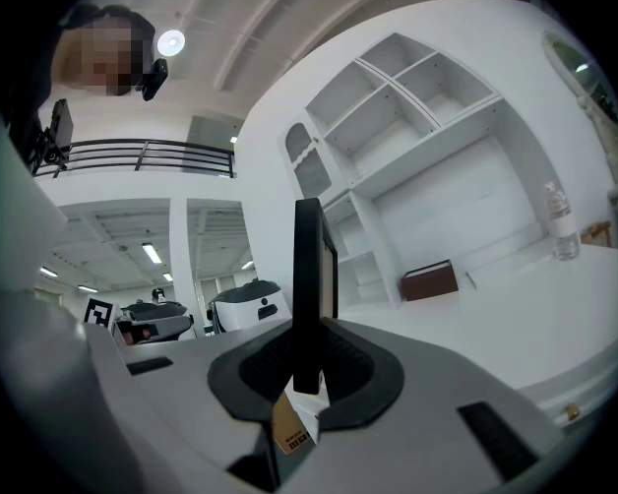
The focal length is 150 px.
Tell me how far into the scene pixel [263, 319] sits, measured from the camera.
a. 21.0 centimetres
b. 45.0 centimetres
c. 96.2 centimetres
c. 96.2 centimetres
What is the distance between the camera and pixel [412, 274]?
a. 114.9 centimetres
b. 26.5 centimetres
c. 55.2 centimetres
c. 55.2 centimetres
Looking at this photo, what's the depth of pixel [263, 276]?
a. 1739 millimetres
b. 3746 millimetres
a. 1739 millimetres
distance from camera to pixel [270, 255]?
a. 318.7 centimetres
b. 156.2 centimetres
b. 156.2 centimetres
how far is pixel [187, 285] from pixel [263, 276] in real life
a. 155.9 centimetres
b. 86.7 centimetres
b. 86.7 centimetres
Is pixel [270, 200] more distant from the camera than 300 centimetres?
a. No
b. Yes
a. No
